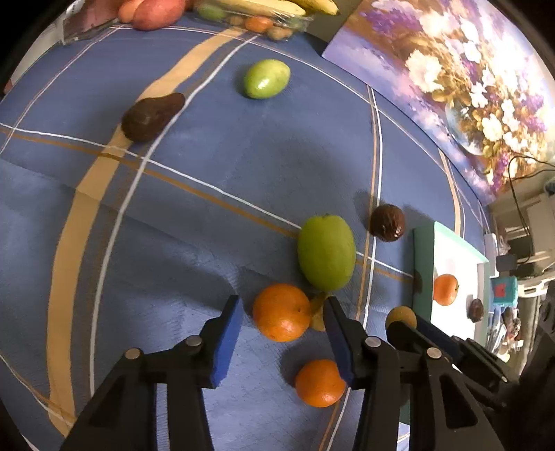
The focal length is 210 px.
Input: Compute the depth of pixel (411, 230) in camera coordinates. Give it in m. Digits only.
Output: 0.207
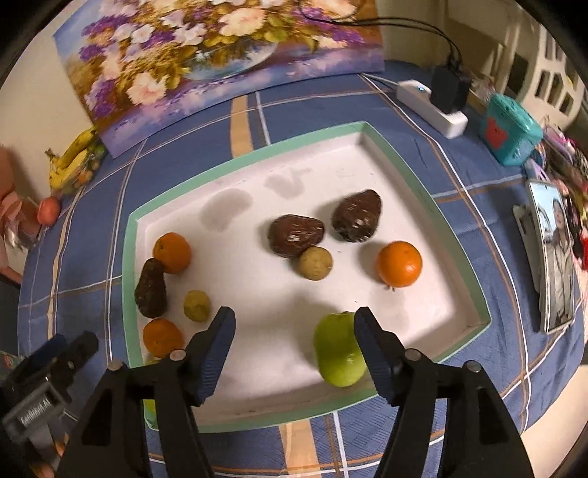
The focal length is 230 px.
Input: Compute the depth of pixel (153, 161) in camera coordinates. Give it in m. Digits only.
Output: 0.283
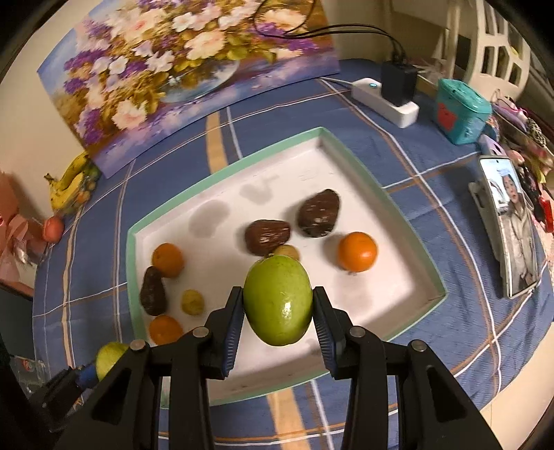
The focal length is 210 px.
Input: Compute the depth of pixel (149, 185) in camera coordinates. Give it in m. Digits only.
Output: 0.304
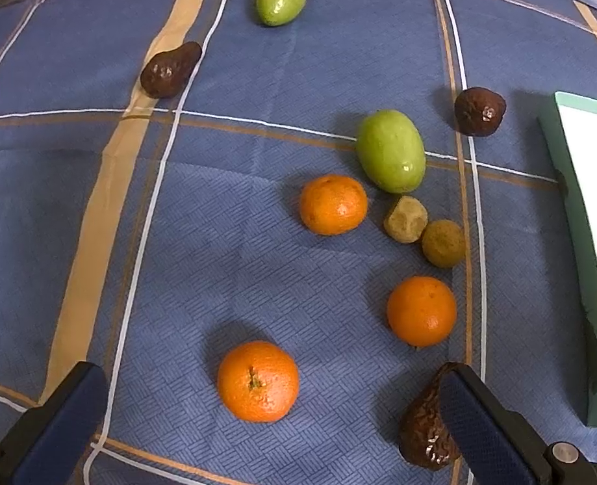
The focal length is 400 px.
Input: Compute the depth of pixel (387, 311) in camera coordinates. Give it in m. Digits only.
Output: 0.192
